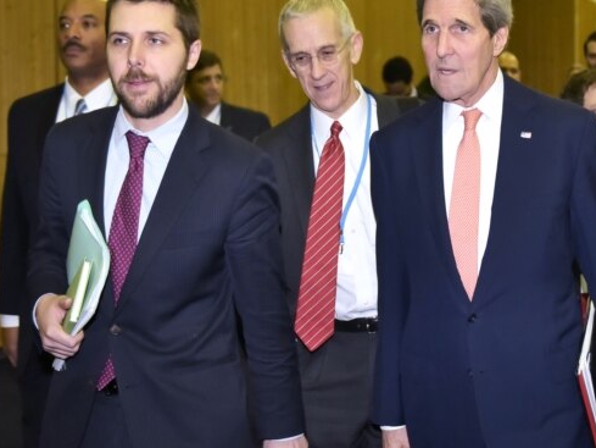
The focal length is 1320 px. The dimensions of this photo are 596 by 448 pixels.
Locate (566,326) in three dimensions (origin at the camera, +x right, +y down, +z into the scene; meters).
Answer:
(0.69, 0.26, 3.39)

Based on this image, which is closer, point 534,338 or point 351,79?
point 534,338

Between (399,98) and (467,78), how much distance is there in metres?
1.24

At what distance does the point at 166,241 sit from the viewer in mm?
3181

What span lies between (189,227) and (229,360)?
35cm

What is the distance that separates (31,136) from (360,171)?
1.33 meters

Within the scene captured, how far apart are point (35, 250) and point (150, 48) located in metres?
0.61

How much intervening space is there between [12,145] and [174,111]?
173 cm

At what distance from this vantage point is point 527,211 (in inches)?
133

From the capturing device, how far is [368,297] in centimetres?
424

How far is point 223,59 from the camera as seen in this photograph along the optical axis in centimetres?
1262

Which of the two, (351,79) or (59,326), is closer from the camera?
(59,326)

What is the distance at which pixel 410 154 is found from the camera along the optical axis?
3.55 metres

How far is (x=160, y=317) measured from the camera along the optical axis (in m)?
3.18

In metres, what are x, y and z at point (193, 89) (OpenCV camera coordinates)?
(-0.70, -0.89, 8.78)

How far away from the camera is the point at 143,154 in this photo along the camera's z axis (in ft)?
10.8

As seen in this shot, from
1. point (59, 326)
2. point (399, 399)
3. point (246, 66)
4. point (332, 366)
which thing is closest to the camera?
point (59, 326)

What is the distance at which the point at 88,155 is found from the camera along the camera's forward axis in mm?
3352

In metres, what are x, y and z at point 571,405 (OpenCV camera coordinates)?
(0.71, 0.47, 3.41)

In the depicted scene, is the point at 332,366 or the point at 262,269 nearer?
the point at 262,269

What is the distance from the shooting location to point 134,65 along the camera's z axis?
10.7 ft

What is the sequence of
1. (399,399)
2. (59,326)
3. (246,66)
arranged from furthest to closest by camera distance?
(246,66) > (399,399) > (59,326)

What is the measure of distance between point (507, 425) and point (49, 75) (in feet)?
22.4
